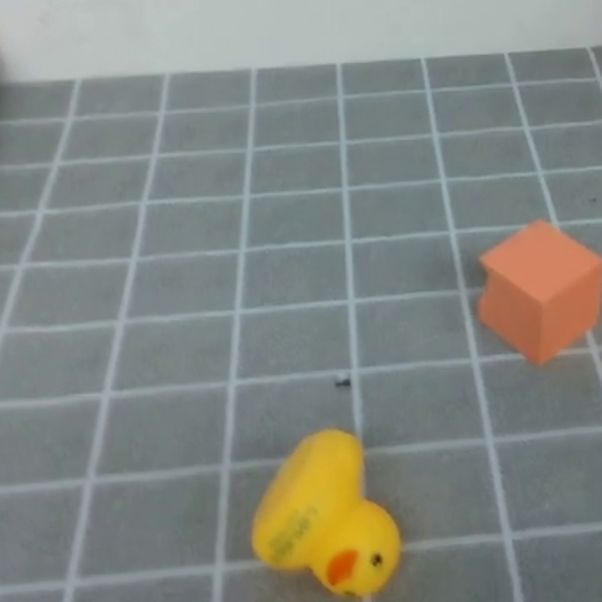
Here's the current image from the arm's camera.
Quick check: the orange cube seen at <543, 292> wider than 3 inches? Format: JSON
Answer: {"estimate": false}
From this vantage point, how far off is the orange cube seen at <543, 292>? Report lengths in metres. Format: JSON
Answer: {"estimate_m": 0.373}
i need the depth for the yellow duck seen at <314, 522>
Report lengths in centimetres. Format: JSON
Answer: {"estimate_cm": 30.1}
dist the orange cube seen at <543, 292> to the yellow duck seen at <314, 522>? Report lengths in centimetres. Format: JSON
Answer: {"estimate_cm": 12.6}
